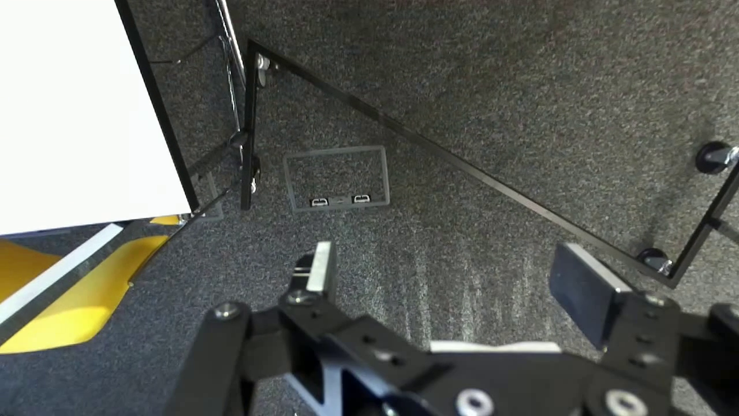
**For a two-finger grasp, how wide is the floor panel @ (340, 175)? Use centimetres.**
21.9 centimetres

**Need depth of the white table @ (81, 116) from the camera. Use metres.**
0.520 metres

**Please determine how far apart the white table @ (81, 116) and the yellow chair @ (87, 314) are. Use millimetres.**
359 millimetres

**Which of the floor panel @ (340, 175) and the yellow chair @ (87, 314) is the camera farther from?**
The floor panel

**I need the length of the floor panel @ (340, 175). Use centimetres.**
35.2 centimetres

